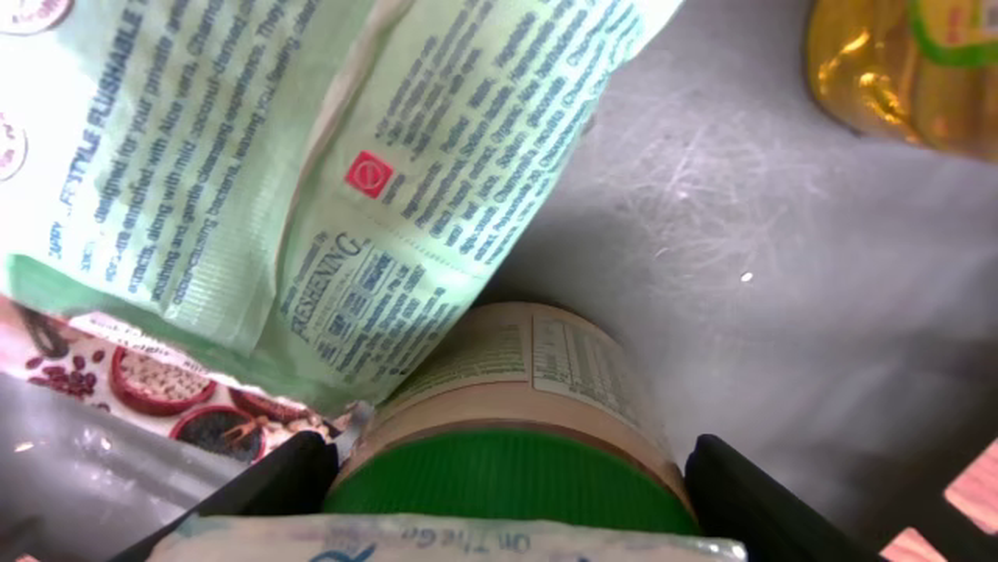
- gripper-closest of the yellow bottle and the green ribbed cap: green ribbed cap
